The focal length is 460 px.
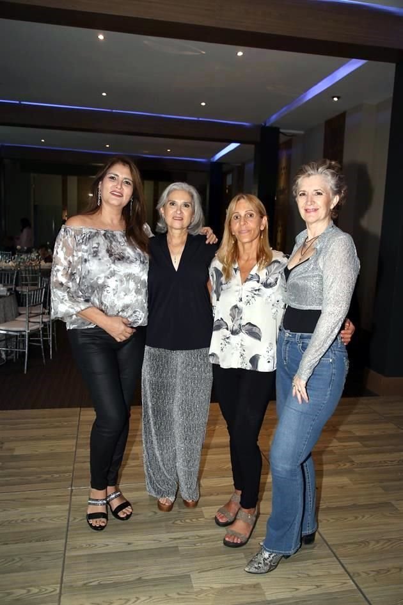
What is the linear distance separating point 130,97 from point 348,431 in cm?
599

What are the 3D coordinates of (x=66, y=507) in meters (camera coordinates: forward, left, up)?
(2.46, 0.72, -1.10)

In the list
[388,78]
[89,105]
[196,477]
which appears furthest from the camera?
[89,105]

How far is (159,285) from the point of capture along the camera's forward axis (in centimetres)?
223

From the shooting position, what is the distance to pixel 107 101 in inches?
296

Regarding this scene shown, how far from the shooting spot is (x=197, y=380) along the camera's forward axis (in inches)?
91.5

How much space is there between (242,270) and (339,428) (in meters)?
2.07

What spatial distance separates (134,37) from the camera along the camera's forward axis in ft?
15.8

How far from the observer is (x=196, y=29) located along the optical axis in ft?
12.2

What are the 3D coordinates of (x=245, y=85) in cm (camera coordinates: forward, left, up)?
(632, -61, 299)

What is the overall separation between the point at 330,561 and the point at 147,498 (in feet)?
3.32

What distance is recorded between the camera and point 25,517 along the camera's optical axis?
2361mm

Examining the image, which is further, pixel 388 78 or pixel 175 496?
pixel 388 78

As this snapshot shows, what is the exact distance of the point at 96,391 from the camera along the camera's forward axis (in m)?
2.17

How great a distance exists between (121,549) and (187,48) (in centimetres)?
493

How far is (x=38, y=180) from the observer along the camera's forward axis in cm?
1480

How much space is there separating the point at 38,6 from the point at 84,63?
2.40 m

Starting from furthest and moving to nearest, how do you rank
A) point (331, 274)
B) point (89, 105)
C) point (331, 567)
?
point (89, 105), point (331, 567), point (331, 274)

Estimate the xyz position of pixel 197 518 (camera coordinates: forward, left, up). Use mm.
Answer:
(2389, 18, -1122)

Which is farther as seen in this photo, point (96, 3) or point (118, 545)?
point (96, 3)

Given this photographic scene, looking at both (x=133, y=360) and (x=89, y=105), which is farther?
(x=89, y=105)

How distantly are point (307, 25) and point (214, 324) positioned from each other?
3.03 m

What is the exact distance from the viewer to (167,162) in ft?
45.8
